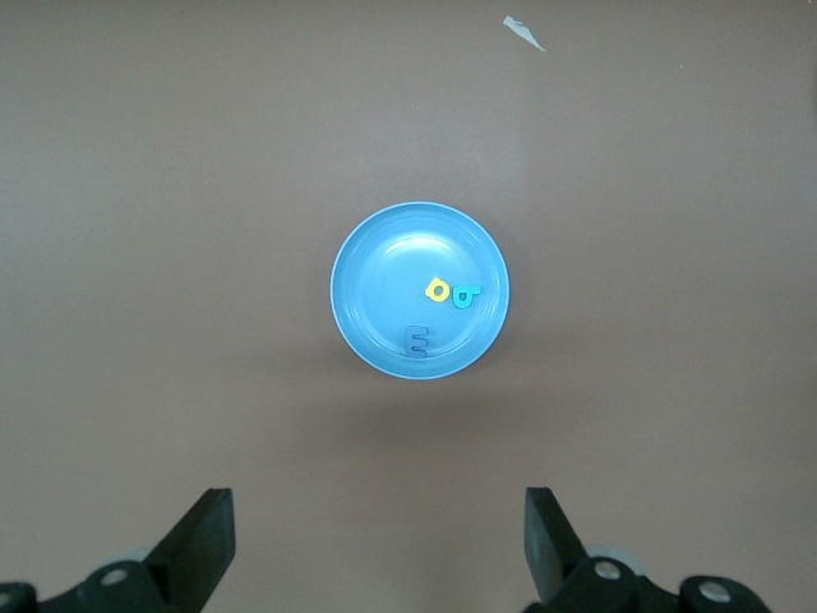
Query: Can you estimate how wide the blue plate at column 421, row 287 actually is?
Result: Roughly 19.7 cm.
Query: How far does the camera sit from the blue plate at column 421, row 287?
Result: Roughly 56.5 cm.
